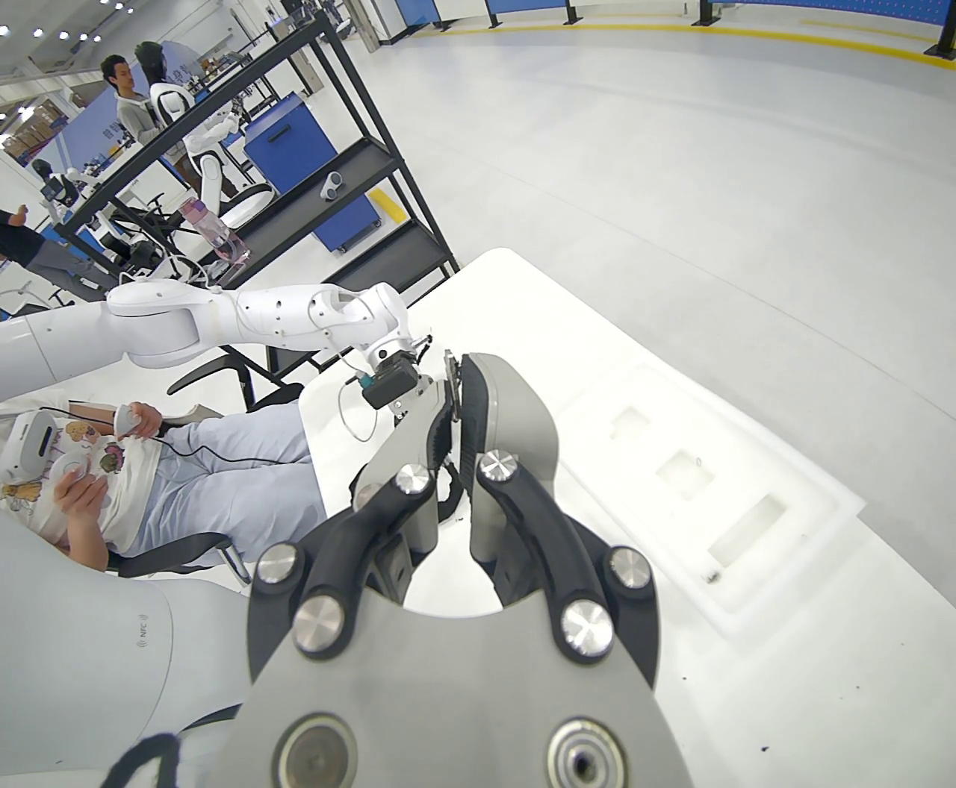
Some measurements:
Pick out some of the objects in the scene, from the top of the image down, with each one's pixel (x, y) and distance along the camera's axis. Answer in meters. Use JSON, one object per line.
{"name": "white humanoid robot", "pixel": [170, 101], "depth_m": 2.070}
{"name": "blue cabinet", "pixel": [286, 143], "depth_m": 1.651}
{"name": "clear pink water bottle", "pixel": [230, 248], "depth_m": 1.066}
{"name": "black metal shelf cart", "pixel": [417, 248], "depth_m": 1.253}
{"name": "white foam tray", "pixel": [720, 505], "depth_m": 0.396}
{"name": "black office chair", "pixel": [178, 556], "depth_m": 0.696}

